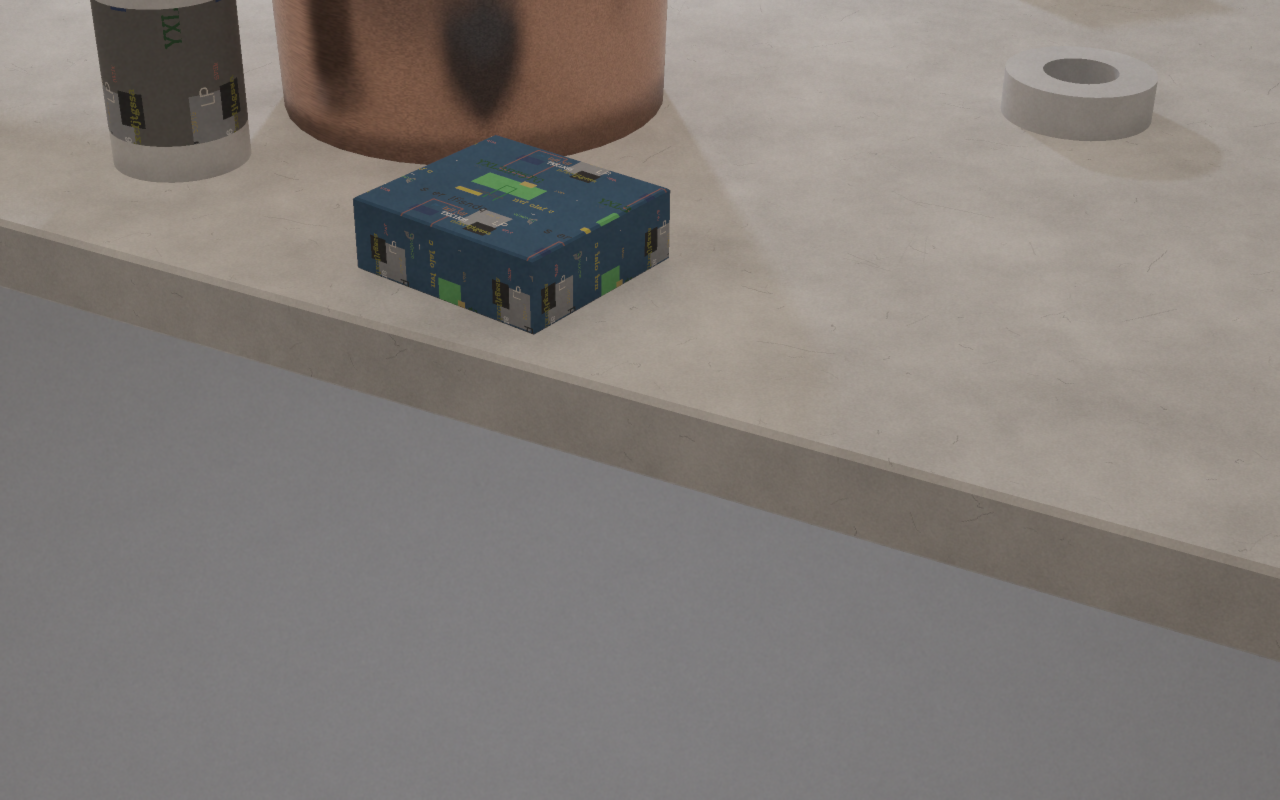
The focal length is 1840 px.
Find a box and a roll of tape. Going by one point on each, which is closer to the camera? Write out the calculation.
Box: at (512, 231), depth ≈ 61.6 cm
Roll of tape: at (1078, 93), depth ≈ 75.9 cm
Depths: 61.6 < 75.9
Answer: box
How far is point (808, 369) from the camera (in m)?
0.593
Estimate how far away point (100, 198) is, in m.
0.705
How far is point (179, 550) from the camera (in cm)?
192.0
